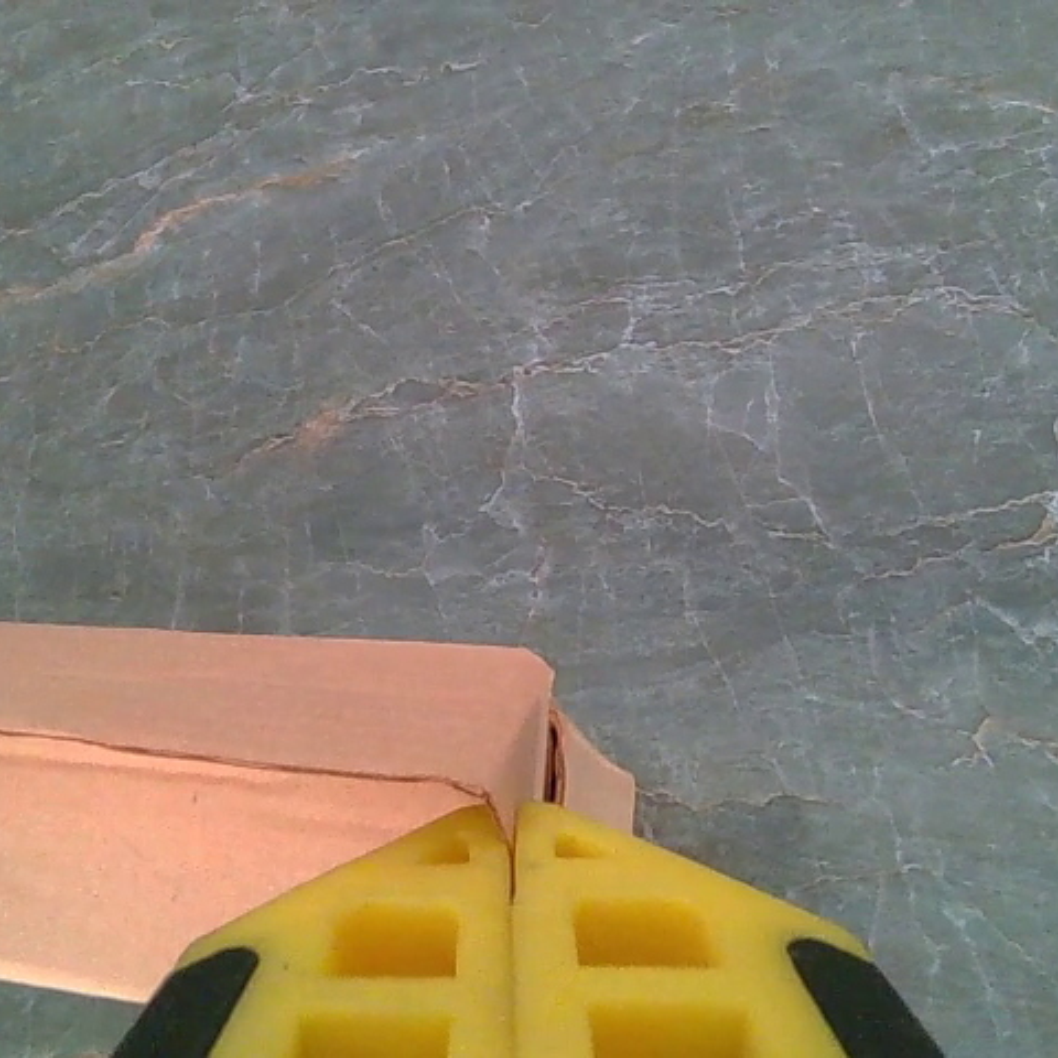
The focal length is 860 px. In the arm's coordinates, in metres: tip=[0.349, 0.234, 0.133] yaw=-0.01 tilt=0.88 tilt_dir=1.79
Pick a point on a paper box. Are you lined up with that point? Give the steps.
Paper box: at (42, 803)
Where the gripper would land if lowered vertically: (649, 862)
Offset right in the image ≈ -0.062 m
Offset up in the image ≈ 0.006 m
Image right, in the arm's axes = (cos(yaw), sin(yaw)) = (cos(-0.01), sin(-0.01)) = (1.000, -0.010)
Image up, in the arm's axes = (-sin(yaw), cos(yaw)) = (0.010, 1.000)
Move = offset right × image right + offset up × image up = -0.062 × (1.000, -0.010) + 0.006 × (0.010, 1.000) = (-0.062, 0.007) m
Goal = tip + move = (0.349, 0.234) + (-0.062, 0.007) = (0.287, 0.241) m
Distance to move = √((-0.062)² + 0.007²) = 0.062 m
Lined up (within 0.02 m)? 0.062 ≥ 0.02, so no
